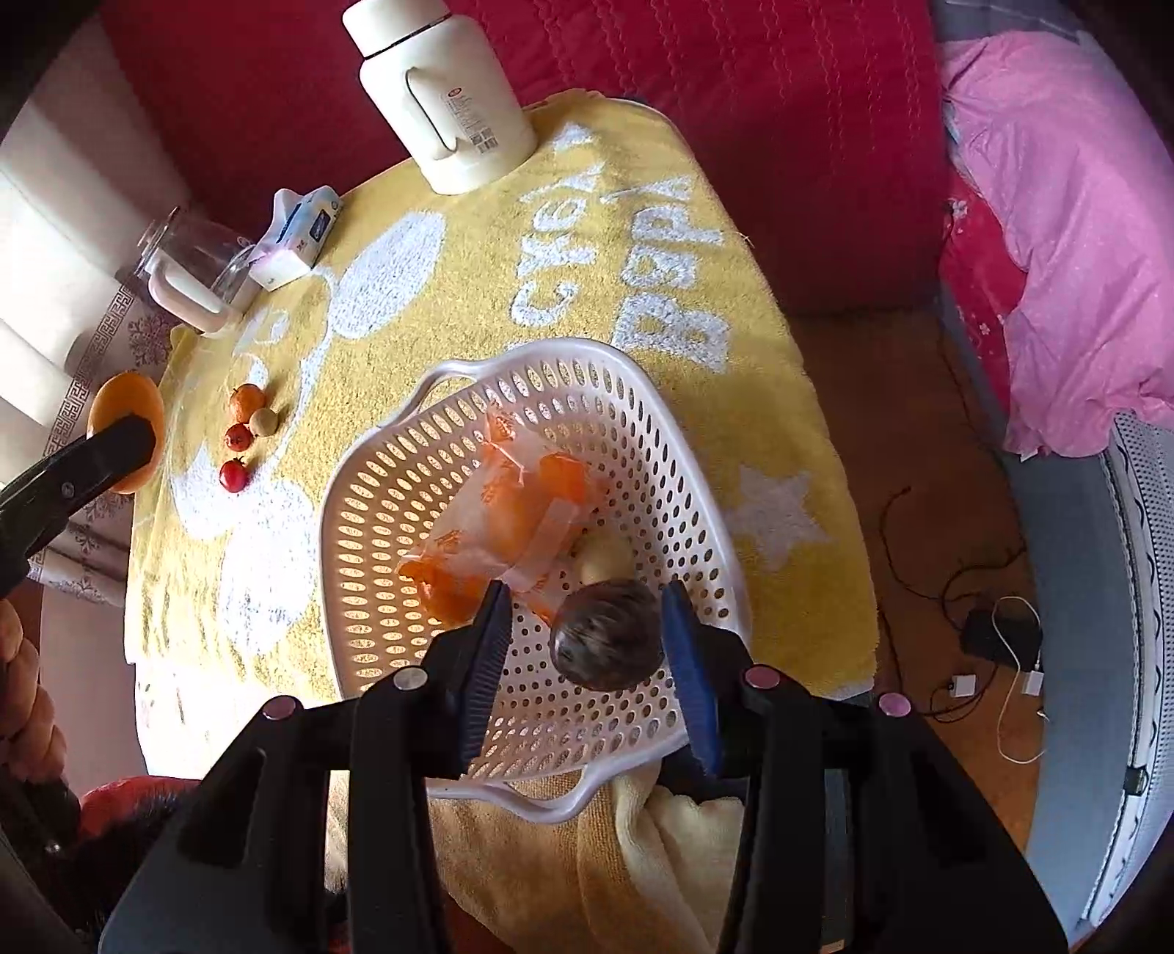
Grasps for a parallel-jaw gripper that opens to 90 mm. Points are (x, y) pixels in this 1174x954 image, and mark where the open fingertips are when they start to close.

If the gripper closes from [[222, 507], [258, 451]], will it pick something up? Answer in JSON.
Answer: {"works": true}

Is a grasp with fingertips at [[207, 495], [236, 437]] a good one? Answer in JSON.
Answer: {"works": false, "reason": "misses"}

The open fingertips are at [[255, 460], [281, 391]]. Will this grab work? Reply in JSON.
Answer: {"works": true}

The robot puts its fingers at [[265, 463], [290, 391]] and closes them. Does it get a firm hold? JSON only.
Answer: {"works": false, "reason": "slips"}

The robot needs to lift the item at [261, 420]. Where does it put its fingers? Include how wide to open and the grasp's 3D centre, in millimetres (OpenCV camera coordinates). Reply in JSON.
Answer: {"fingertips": [[258, 449], [280, 402]], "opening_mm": 48, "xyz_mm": [-284, -51, 336]}

